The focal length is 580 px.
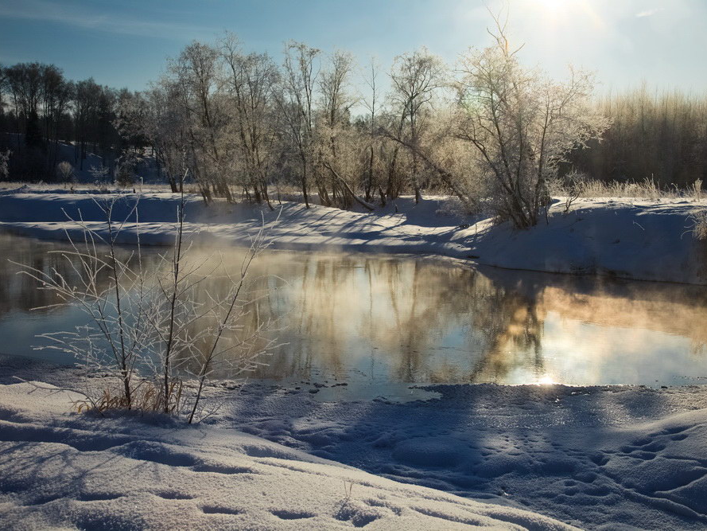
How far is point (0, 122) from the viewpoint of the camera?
177ft

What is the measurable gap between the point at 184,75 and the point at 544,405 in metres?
26.8

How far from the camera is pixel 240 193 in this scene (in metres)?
31.8

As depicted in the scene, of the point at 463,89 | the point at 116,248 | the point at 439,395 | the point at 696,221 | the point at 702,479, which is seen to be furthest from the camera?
the point at 116,248

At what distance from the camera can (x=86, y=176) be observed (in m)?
53.6

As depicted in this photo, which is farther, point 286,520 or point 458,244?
point 458,244

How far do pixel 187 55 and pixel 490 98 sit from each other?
55.8 ft

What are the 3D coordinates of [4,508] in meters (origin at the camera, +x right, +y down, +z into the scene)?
(-1.62, 1.13, 2.73)

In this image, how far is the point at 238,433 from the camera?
15.1 feet

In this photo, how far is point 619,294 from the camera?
12.5 m

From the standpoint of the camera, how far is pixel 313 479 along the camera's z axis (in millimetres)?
3308

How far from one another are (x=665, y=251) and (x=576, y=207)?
352 centimetres

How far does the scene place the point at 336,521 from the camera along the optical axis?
278 cm

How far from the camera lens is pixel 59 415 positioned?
4.08 meters

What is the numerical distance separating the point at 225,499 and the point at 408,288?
10.2m

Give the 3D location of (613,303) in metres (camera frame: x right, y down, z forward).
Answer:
(5.21, 0.77, 11.45)

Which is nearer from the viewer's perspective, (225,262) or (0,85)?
(225,262)

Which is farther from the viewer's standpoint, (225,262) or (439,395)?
(225,262)

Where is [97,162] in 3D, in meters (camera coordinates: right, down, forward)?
(-24.65, -9.89, 56.37)

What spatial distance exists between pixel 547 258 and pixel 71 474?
14615 millimetres

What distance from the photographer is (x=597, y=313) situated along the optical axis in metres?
10.6

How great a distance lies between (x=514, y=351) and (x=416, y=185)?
773 inches

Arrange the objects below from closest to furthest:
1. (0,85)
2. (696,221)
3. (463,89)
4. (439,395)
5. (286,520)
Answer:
(286,520) → (439,395) → (696,221) → (463,89) → (0,85)
